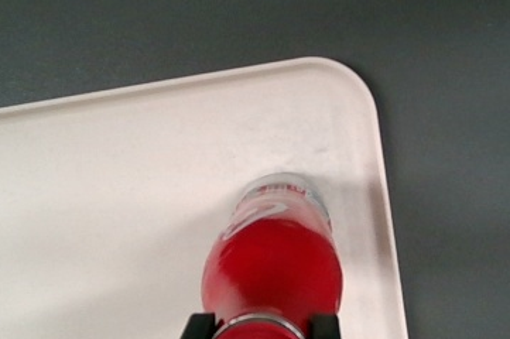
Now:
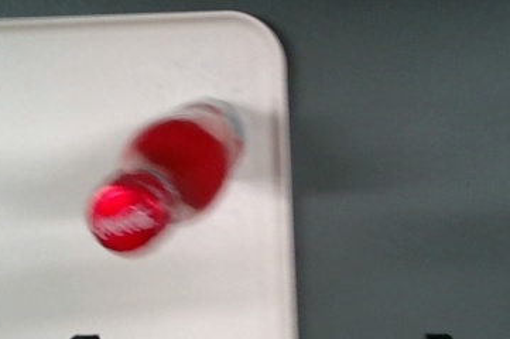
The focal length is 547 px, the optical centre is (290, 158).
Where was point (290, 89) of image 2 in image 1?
[385, 142]
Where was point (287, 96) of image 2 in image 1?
[382, 152]
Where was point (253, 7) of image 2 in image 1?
[332, 50]
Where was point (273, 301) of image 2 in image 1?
out of view
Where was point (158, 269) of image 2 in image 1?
out of view
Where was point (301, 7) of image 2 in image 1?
[388, 43]
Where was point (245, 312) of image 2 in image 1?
out of view
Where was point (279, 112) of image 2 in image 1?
[375, 170]
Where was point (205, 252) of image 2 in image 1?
out of view
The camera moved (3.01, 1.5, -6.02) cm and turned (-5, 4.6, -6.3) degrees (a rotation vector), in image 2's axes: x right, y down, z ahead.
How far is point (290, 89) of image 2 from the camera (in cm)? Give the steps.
In image 1: (385, 142)
Lens distortion: small
Corrected for the turn = (385, 142) rotated by (5, -4.6, 6.3) degrees = (345, 103)
Shift in x = 345 − 290 = 55 px
Pixels from centre = 345 − 290 = 55 px
Depth = (focal length × move right − pixels from centre × move ahead) ÷ shift = (547 × 3.01 − 55 × (-6.02)) ÷ 55 = (1646.47 − (-331.1)) ÷ 55 = 1977.57 ÷ 55 = 36.0 cm
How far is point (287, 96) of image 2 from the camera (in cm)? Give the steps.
In image 1: (382, 152)
Lens distortion: small
Corrected for the turn = (382, 152) rotated by (5, -4.6, 6.3) degrees = (340, 112)
Shift in x = 340 − 287 = 53 px
Pixels from centre = 340 − 290 = 50 px
Depth = (focal length × move right − pixels from centre × move ahead) ÷ shift = (547 × 3.01 − 50 × (-6.02)) ÷ 53 = (1646.47 − (-301)) ÷ 53 = 1947.47 ÷ 53 = 36.7 cm
